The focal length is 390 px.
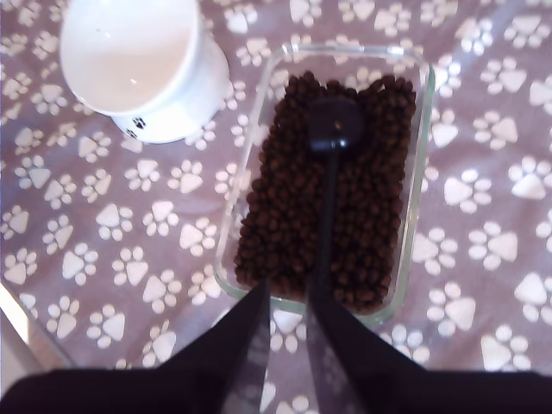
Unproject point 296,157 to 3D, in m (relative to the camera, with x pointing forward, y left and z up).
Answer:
(0.281, -0.010, 0.037)

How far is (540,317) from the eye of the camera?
9.95 inches

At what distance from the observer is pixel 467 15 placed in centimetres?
33.0

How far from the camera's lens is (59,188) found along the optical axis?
36.2 cm

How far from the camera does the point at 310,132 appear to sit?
0.26m

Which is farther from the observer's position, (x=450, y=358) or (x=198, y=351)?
(x=450, y=358)

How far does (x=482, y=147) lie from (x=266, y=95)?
0.18 meters

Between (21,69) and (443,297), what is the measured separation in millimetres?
471

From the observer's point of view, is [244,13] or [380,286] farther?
[244,13]

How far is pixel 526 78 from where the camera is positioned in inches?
11.97

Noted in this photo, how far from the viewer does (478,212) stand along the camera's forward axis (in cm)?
28.1

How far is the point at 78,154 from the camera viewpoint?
37.0 centimetres

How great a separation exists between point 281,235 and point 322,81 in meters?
0.15

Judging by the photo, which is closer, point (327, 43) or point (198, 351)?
point (198, 351)

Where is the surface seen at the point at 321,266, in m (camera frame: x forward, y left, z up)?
(0.237, -0.024, -0.035)

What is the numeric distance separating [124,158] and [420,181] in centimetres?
26.0

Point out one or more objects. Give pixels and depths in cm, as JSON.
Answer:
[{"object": "white food bowl", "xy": [130, 52], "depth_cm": 32.4}, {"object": "black spoon", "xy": [335, 125], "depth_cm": 25.7}, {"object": "cat food", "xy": [285, 198], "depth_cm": 27.0}]

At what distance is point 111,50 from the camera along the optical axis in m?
0.33
